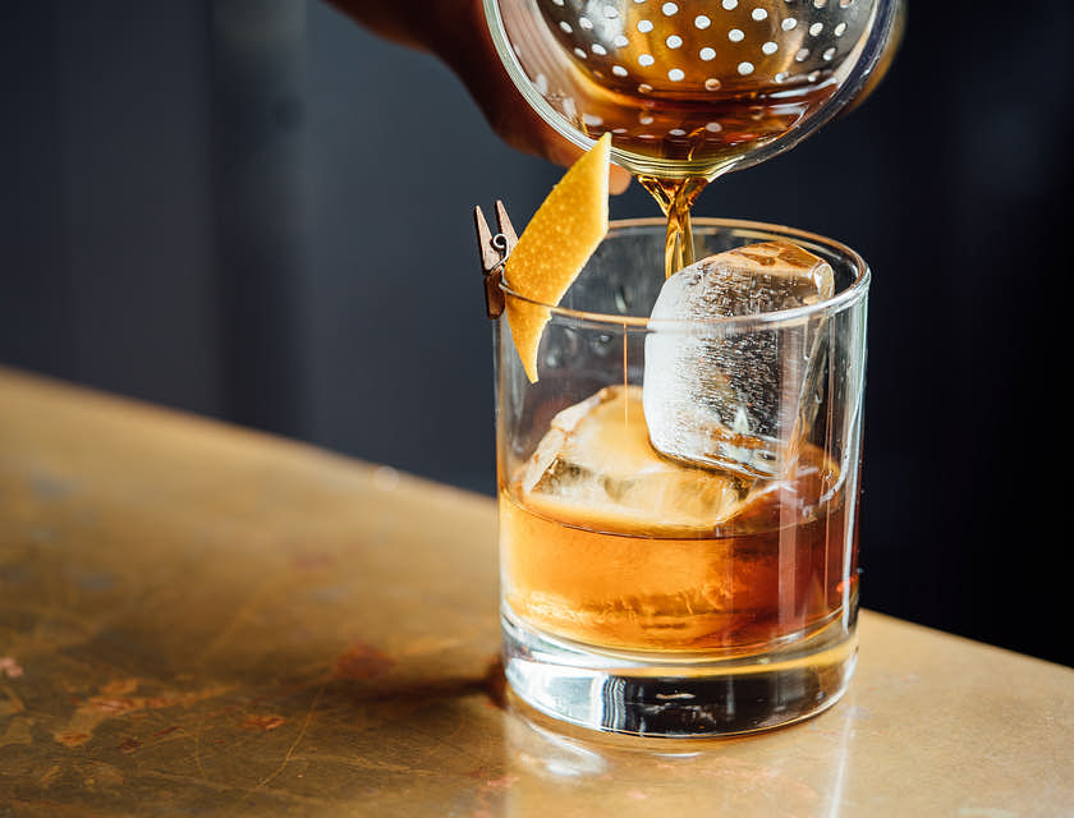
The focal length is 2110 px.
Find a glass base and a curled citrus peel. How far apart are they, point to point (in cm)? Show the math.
Glass base: pixel (680, 683), depth ≈ 46.0 cm
Curled citrus peel: pixel (555, 248), depth ≈ 46.2 cm
Offset in the image plane ≈ 9.9 cm
Depth offset = 46.2 − 46.0 = 0.2 cm
Total distance = √(offset in the image plane² + depth offset²) = √(9.9² + 0.2²) = 9.9 cm
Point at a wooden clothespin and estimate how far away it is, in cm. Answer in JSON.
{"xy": [494, 256], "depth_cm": 47.9}
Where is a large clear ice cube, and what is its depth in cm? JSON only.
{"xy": [737, 359], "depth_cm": 44.5}
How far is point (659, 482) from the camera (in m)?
0.46
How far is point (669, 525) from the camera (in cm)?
45.4
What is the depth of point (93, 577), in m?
0.56
